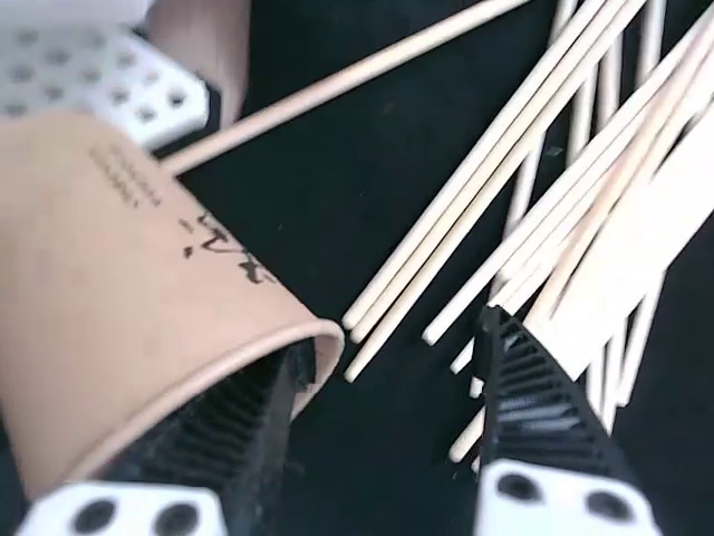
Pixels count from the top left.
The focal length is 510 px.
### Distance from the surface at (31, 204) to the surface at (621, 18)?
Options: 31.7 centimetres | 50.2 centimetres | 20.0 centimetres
20.0 centimetres

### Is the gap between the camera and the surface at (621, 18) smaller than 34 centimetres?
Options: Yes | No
Yes

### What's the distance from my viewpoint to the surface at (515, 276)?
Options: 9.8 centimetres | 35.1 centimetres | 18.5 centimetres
18.5 centimetres

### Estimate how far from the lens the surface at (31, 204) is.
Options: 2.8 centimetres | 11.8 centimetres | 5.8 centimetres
11.8 centimetres

